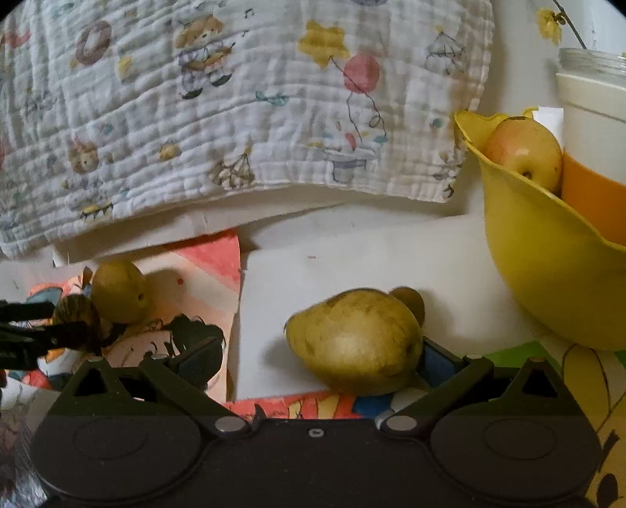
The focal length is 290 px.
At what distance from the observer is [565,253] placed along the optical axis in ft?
0.307

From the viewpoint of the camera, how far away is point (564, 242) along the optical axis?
3.57 inches

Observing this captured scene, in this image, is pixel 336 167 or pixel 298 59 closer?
pixel 298 59

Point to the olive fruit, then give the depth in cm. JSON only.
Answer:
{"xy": [117, 291], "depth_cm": 19.0}

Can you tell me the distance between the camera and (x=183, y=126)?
0.165m

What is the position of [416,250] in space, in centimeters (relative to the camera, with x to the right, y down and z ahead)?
(7.8, -1.5, 22.2)

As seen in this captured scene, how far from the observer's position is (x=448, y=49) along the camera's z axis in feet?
0.427

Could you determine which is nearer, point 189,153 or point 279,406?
point 279,406

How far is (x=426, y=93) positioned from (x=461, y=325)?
150 mm

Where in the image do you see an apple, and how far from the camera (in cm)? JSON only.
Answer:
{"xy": [526, 151], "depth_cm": 12.5}

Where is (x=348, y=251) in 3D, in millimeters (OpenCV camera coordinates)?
(25, -15, 235)

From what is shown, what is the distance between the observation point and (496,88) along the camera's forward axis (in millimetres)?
166

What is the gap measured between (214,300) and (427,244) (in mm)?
176

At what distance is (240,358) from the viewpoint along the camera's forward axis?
178 millimetres

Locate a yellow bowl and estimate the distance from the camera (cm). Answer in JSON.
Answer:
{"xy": [547, 281], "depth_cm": 11.6}

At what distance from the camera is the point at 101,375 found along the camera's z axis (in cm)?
6.4

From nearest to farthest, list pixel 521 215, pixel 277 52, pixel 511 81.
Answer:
pixel 521 215, pixel 277 52, pixel 511 81

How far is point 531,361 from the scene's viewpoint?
0.074 metres

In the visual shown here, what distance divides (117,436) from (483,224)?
275 mm

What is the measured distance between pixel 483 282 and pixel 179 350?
8.80 inches

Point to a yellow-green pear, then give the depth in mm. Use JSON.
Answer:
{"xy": [353, 340], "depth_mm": 119}
